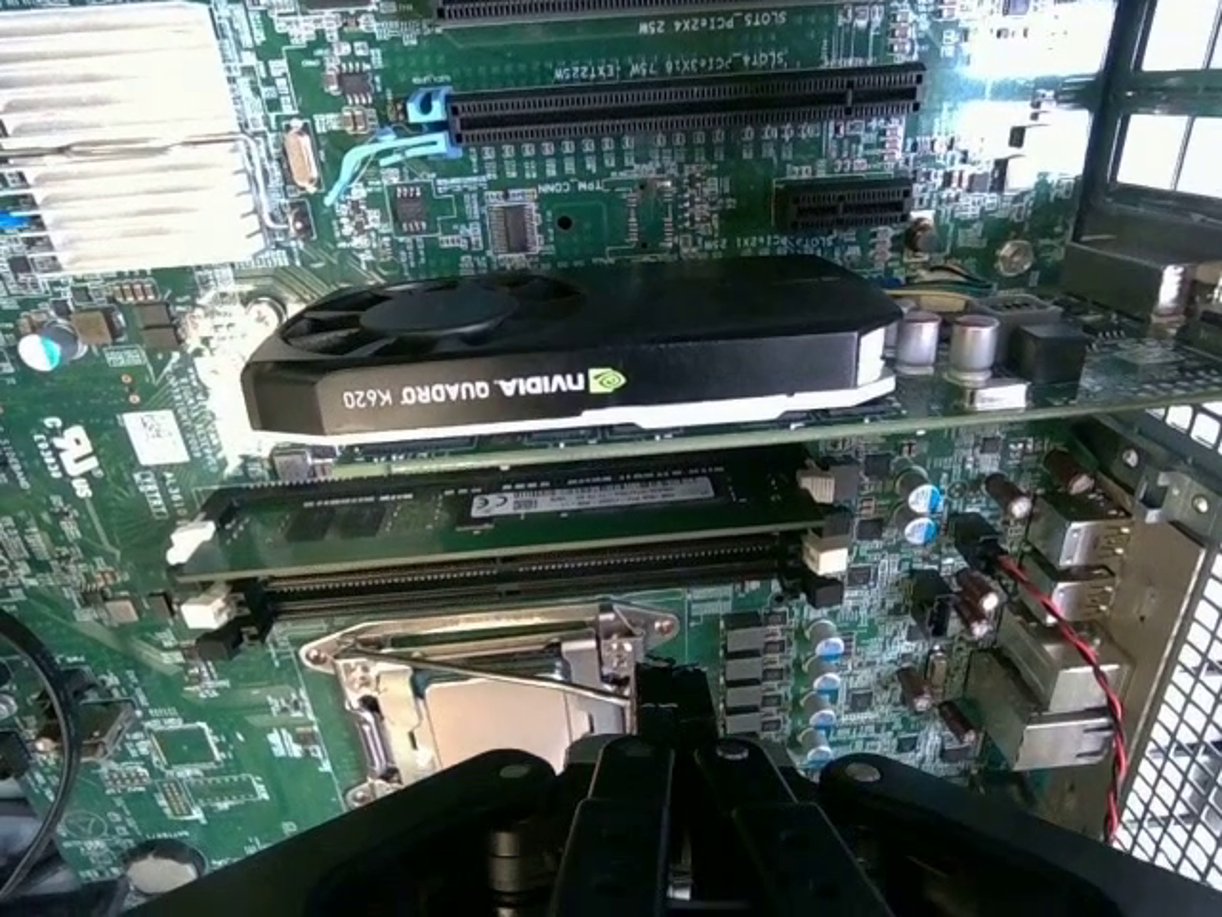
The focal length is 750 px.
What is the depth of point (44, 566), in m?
0.186
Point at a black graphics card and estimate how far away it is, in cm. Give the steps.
Position in the image: (749, 339)
Edge pixels: (248, 365), (883, 334)
Span in pixels = √((883 - 248)² + (365 - 334)²) = 636 px
True span ≈ 8.5 cm
Depth = focal length × true span / span in pixels = 750 × 8.5 / 636 = 10.0 cm
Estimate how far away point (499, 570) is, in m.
0.193
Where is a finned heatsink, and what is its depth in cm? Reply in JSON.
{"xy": [125, 172], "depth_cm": 13.8}
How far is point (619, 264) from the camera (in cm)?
14.9
